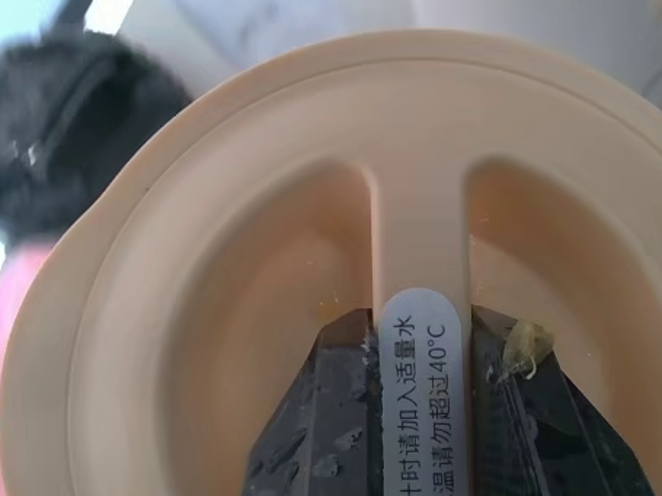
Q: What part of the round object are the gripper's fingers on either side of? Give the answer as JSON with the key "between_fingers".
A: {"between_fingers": "the raised bar handle across the middle"}
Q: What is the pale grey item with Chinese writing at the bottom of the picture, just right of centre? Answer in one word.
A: label
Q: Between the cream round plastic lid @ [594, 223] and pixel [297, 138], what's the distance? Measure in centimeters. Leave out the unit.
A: 5.6
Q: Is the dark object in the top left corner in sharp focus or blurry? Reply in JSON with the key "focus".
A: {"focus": "blurry"}
